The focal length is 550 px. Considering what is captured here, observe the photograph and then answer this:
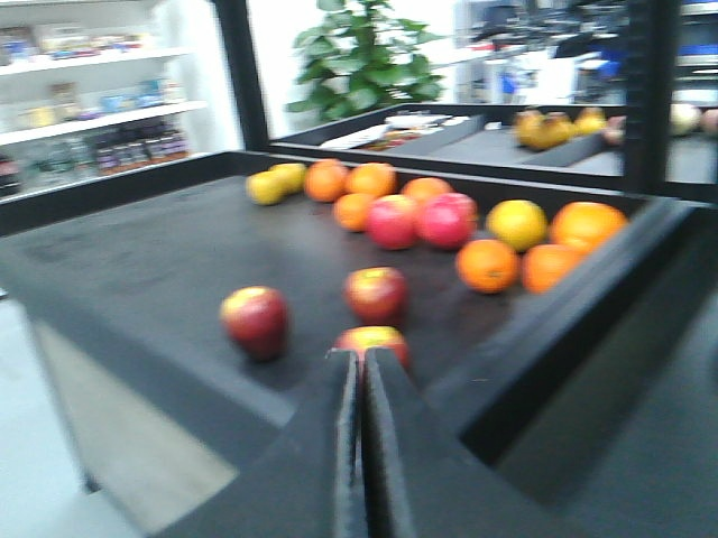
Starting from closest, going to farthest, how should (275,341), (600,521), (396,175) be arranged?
1. (600,521)
2. (275,341)
3. (396,175)

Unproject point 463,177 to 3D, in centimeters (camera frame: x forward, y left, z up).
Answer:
(110.7, -21.6, 15.0)

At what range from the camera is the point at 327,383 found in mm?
99

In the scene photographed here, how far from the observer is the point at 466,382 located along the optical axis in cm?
47.7

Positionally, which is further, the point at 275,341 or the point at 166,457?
the point at 166,457

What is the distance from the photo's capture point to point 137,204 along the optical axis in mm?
1389

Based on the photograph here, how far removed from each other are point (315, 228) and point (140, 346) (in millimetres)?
559

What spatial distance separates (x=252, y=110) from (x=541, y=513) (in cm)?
160.6

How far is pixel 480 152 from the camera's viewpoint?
157.4cm

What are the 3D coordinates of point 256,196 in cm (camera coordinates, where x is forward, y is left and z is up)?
(127.2, 22.8, 12.8)

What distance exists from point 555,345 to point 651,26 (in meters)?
0.572

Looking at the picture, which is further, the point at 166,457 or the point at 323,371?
the point at 166,457

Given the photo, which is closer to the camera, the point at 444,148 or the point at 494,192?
the point at 494,192

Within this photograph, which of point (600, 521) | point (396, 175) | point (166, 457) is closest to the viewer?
point (600, 521)

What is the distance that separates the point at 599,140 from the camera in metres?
1.462

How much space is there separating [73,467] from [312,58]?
7.812 feet

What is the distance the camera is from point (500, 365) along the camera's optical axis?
49.4 centimetres

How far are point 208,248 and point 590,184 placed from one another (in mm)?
725

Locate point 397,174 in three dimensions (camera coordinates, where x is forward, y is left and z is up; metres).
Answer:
(1.202, -0.091, 0.170)

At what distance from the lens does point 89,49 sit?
2.895 metres

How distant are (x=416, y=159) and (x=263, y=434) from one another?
0.929 metres

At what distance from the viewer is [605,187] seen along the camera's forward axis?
1.018 meters

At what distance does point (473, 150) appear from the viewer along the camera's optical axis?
161.2 centimetres
